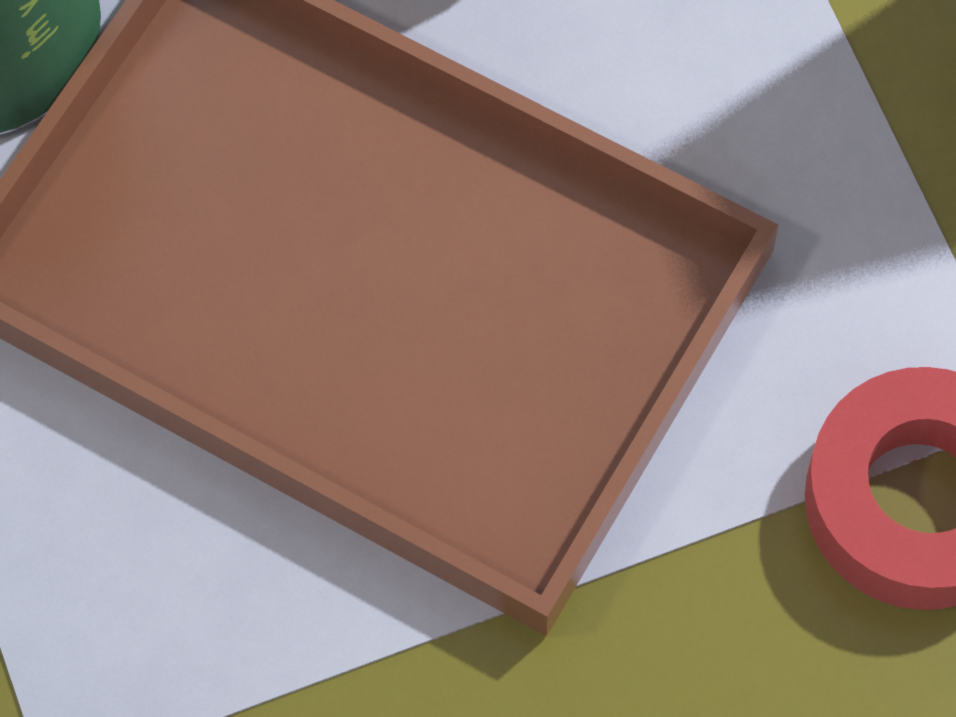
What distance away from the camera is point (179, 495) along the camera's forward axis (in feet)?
2.618

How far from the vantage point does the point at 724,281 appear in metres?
0.817

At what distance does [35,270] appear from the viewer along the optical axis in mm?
821

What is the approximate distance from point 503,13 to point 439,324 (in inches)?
3.95

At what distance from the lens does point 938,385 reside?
2.583ft

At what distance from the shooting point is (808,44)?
2.783ft

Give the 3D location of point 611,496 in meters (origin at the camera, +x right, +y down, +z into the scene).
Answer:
(0.035, 0.036, 0.778)

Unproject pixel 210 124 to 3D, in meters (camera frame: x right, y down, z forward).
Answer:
(-0.076, -0.066, 0.837)

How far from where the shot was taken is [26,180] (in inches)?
32.35

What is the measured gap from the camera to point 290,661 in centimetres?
78.0

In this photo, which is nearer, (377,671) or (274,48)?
(377,671)

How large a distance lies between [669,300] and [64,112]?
0.577 feet

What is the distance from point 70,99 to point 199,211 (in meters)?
0.047

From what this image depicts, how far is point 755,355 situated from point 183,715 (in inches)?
7.24

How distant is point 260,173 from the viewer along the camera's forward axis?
83.1 centimetres

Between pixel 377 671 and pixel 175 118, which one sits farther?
pixel 175 118

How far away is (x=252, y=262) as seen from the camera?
0.821 metres

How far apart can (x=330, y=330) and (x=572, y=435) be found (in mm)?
73

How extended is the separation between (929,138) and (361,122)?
0.161 metres

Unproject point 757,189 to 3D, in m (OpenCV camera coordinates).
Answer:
(0.079, -0.047, 0.831)
